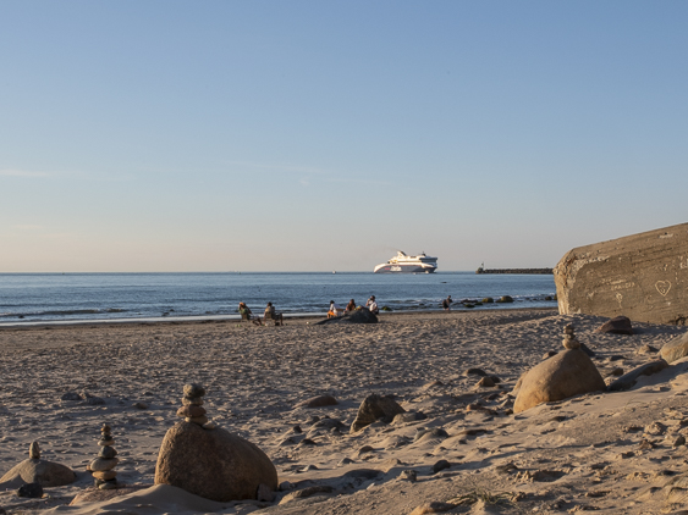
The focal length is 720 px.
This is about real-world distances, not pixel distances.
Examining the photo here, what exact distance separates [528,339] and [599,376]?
26.4 feet

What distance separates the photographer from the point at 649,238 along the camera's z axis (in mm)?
18549

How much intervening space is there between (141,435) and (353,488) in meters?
4.11

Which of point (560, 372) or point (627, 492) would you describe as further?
point (560, 372)

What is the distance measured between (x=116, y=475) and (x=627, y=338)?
12101 mm

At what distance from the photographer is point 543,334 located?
16.8 m

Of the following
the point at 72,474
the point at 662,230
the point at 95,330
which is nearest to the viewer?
the point at 72,474

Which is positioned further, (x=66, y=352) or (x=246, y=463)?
(x=66, y=352)

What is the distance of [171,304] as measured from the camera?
50.6 meters

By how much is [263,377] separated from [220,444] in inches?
279

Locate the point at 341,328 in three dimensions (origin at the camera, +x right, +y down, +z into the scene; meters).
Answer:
(-0.04, 2.03, 20.50)

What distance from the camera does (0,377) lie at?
1366 cm

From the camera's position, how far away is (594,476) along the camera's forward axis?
454 centimetres

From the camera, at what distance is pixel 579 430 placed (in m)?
6.08

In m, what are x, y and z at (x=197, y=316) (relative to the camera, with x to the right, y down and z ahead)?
(-7.36, 3.05, 37.62)

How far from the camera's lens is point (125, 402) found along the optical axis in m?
10.7

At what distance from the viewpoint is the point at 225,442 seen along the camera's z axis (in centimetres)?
578

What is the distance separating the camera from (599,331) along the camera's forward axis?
53.1ft

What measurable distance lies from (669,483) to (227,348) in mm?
14714

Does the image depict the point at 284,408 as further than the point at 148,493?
Yes

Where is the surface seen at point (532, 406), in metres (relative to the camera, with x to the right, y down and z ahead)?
(2.05, 1.63, 7.67)

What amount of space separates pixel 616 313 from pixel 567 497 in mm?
16180

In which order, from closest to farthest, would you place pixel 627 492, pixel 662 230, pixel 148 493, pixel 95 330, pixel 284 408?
pixel 627 492
pixel 148 493
pixel 284 408
pixel 662 230
pixel 95 330
